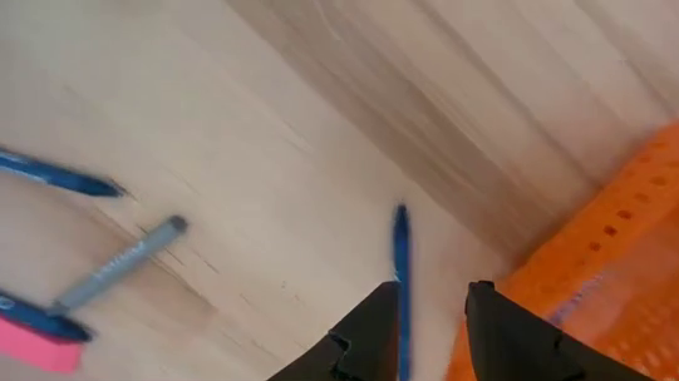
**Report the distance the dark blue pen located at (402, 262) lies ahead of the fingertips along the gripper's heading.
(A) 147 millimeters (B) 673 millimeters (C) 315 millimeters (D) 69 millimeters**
D

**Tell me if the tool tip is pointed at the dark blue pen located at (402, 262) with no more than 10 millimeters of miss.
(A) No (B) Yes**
A

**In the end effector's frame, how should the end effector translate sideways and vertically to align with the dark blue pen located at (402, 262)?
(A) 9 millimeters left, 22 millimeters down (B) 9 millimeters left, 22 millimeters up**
A

